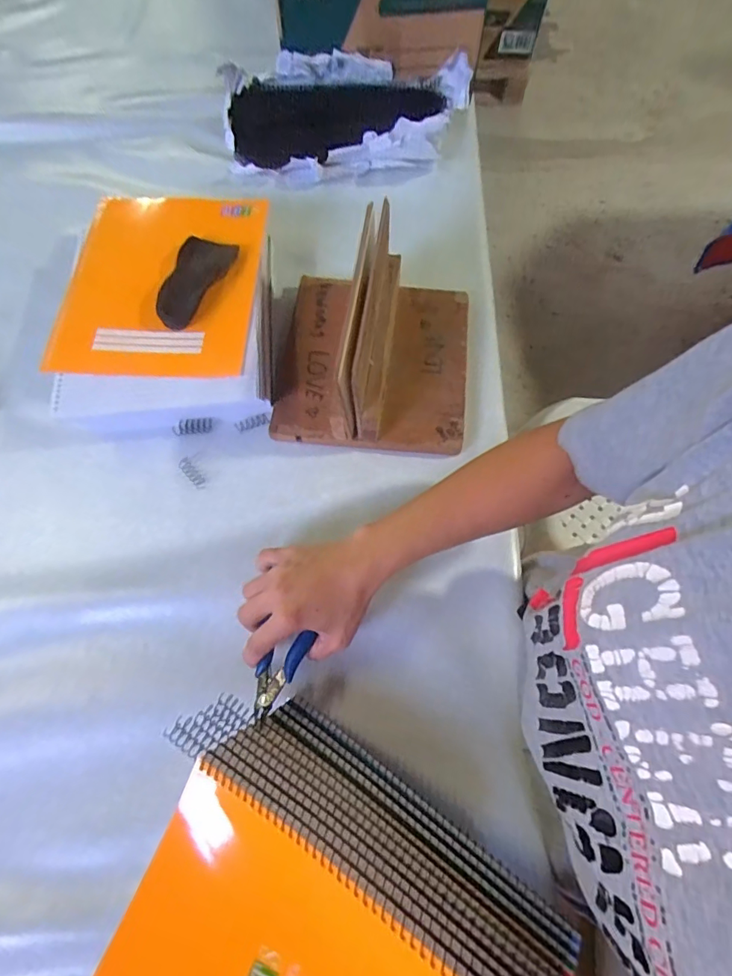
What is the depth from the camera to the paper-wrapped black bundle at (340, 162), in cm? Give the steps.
Opposite edges: (224, 104), (469, 104)
Actual span across the view ≈ 33.2 cm
Span in pixels = 469 - 224 = 245 px
Focal length ≈ 470 px
Distance = focal length × actual span / span in pixels = 470 × 33.2 / 245 = 63.7 cm
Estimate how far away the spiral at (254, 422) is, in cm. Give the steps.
Opposite edges: (235, 427), (270, 417)
Actual span across the view ≈ 3.9 cm
Span in pixels = √((270 - 235)² + (427 - 417)²) = 36 px
Distance = focal length × actual span / span in pixels = 470 × 3.9 / 36 = 50.9 cm
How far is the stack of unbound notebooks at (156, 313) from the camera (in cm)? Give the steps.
Opposite edges: (147, 197), (147, 429)
Actual span across the view ≈ 25.3 cm
Span in pixels = 429 - 197 = 232 px
Distance = focal length × actual span / span in pixels = 470 × 25.3 / 232 = 51.3 cm
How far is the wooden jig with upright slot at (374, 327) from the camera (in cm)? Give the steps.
Opposite edges: (385, 199), (385, 451)
Actual span across the view ≈ 25.6 cm
Span in pixels = 451 - 199 = 252 px
Distance = focal length × actual span / span in pixels = 470 × 25.6 / 252 = 47.7 cm
